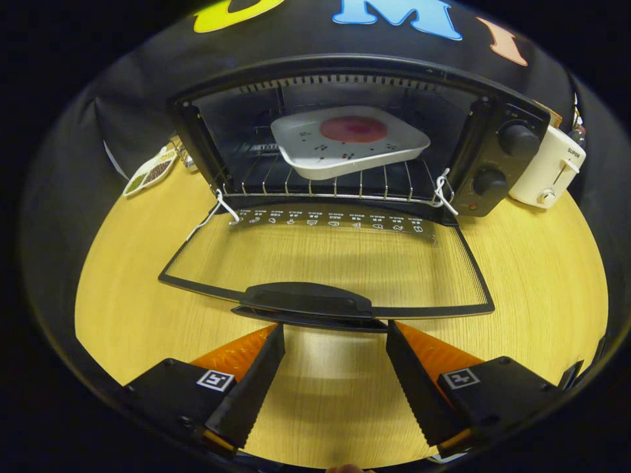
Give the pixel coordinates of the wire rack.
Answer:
(333, 184)

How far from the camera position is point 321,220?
22.6 centimetres

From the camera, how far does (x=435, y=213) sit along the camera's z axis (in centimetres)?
19.8

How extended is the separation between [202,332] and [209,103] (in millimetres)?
253

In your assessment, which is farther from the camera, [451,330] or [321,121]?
[321,121]

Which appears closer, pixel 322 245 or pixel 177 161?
pixel 322 245

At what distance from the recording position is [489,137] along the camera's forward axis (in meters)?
0.11

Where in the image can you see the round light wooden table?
(537, 276)

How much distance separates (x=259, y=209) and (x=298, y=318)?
151mm

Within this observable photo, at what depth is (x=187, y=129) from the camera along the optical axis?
14.7 centimetres

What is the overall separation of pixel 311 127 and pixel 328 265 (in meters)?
0.20

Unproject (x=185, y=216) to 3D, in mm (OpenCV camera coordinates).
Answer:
(-198, -35, 276)

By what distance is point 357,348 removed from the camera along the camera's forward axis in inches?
5.49

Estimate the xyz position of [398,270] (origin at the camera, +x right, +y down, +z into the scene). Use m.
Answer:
(0.074, 0.036, 0.177)

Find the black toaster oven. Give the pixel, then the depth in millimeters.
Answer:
(359, 141), 209 millimeters

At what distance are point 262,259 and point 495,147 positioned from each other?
252 millimetres

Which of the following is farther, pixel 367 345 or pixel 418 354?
pixel 367 345

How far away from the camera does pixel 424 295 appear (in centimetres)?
15.6

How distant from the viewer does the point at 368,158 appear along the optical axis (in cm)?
18.6

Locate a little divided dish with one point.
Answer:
(150, 172)

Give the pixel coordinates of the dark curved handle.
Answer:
[307, 302]

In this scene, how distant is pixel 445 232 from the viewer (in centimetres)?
19.7

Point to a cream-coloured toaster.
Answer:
(547, 171)
